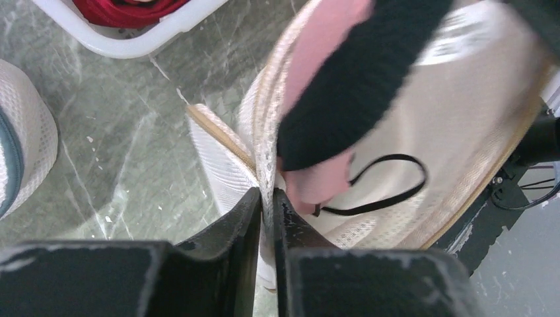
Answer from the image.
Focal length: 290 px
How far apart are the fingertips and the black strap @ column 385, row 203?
roughly 99 millimeters
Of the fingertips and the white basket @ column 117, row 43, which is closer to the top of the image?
the white basket @ column 117, row 43
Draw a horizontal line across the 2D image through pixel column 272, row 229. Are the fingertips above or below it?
above
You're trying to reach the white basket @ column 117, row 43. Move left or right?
left
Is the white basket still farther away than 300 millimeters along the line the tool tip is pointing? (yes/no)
no
